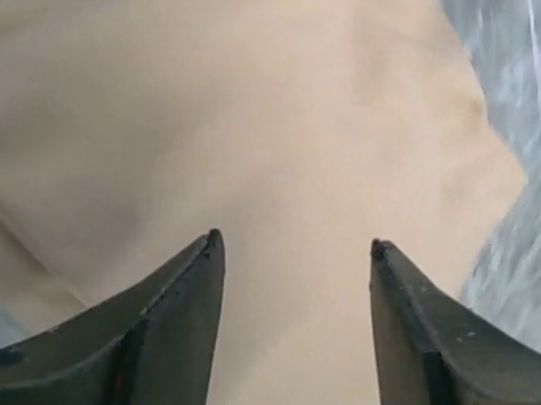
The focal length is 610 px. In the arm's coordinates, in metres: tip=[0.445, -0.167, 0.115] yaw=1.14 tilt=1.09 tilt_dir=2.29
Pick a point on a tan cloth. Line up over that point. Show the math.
Tan cloth: at (265, 82)
Going straight down, the gripper lands at: (142, 238)
Gap right in the picture ≈ 0.034 m
Gap up in the picture ≈ 0.057 m
Picture right, in the arm's axes = (cos(yaw), sin(yaw)) = (cos(1.14), sin(1.14)) = (0.418, 0.909)
Picture up, in the arm's axes = (-sin(yaw), cos(yaw)) = (-0.909, 0.418)
Move = gap right * picture right + gap up * picture up = 0.034 * (0.418, 0.909) + 0.057 * (-0.909, 0.418) = (-0.038, 0.055) m
Target = tip + move = (0.445, -0.167) + (-0.038, 0.055) = (0.407, -0.112) m
Distance to move = sqrt((-0.038)^2 + 0.055^2) = 0.067 m
Lined up before moving (within 0.02 m)? 0.067 >= 0.02, so no
